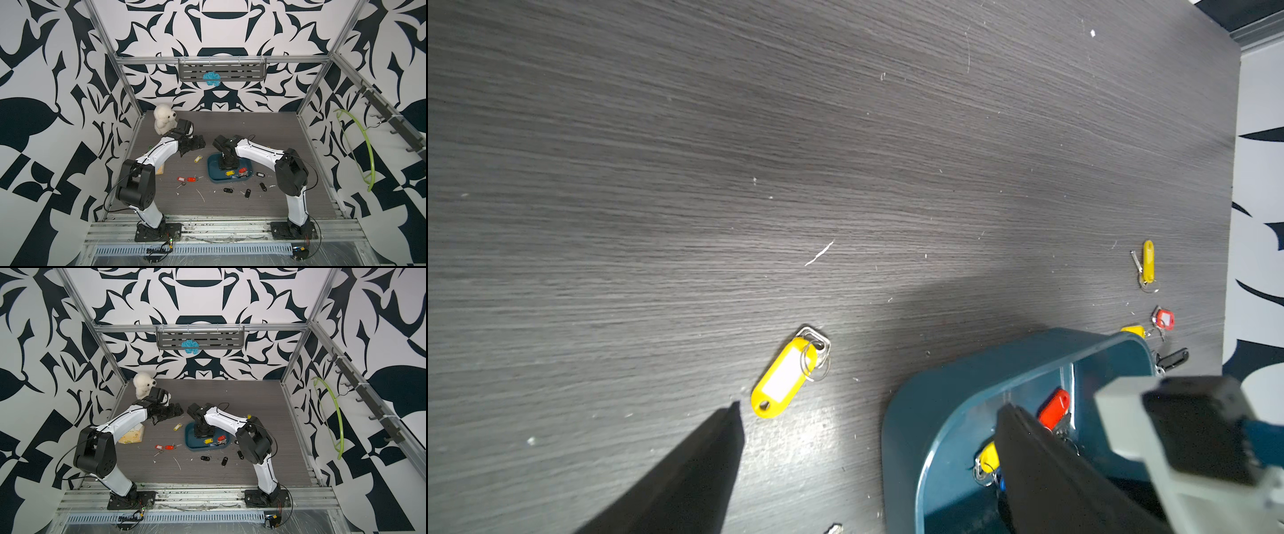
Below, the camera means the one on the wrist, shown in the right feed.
how far do I still have to push forward to be even with the yellow-tagged key @ [784, 377]
Measure in centimeters. Roughly is fine. Spell it out. Seven centimetres
hand lined up w/ the yellow-tagged key @ [784, 377] to within 3.3 centimetres? (Y/N) N
